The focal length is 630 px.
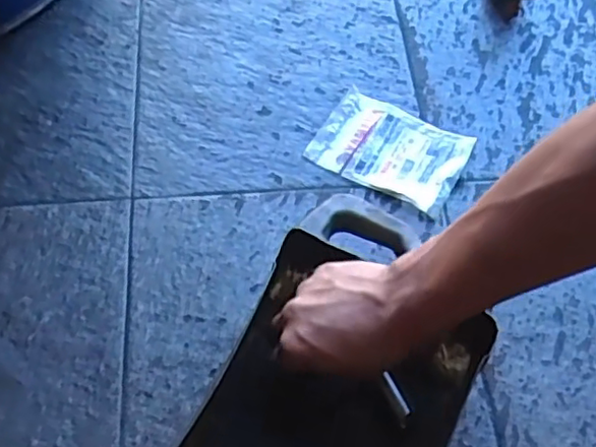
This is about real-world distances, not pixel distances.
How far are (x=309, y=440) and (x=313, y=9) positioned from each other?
0.479 meters

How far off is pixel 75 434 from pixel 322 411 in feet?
0.637

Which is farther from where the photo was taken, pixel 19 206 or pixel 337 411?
pixel 19 206

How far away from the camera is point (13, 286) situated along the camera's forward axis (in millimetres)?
552

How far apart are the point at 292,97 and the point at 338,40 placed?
9.8 cm

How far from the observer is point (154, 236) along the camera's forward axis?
57.9cm

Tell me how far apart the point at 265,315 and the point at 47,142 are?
0.288 m

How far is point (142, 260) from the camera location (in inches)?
22.27

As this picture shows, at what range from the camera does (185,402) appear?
0.509 m

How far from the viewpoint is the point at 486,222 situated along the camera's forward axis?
0.364m

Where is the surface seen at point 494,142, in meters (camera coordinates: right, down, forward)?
(0.202, -0.083, 0.639)

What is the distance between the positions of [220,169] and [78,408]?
251 mm

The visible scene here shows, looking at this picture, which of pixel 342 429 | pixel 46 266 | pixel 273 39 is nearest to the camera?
pixel 342 429

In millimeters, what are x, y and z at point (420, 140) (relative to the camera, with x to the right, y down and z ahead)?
(125, -84, 637)

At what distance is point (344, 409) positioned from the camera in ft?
1.616

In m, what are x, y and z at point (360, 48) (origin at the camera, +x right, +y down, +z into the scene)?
(0.070, -0.196, 0.698)

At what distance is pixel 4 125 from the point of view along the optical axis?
0.631m

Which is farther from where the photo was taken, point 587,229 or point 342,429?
point 342,429

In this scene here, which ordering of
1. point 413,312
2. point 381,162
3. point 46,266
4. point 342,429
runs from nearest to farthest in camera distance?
point 413,312 → point 342,429 → point 46,266 → point 381,162

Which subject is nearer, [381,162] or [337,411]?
[337,411]

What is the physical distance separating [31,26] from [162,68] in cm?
15.5

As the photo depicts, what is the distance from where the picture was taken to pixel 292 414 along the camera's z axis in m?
0.491

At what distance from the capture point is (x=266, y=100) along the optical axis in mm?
659
